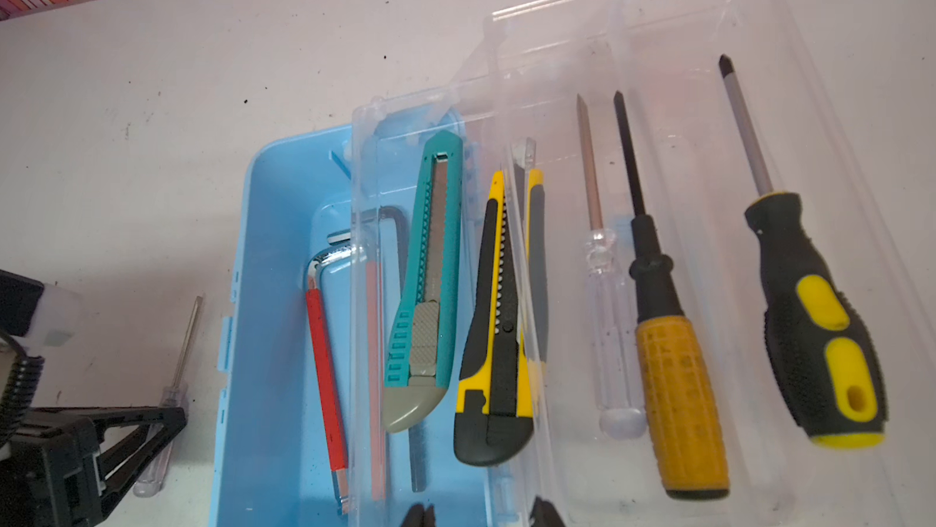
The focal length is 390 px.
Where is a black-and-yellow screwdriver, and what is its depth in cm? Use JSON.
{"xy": [686, 434], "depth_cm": 12.6}
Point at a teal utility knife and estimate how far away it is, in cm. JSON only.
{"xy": [423, 331], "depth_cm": 19.5}
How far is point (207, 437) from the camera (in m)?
0.303
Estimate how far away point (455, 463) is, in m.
0.259
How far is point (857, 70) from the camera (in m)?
0.282
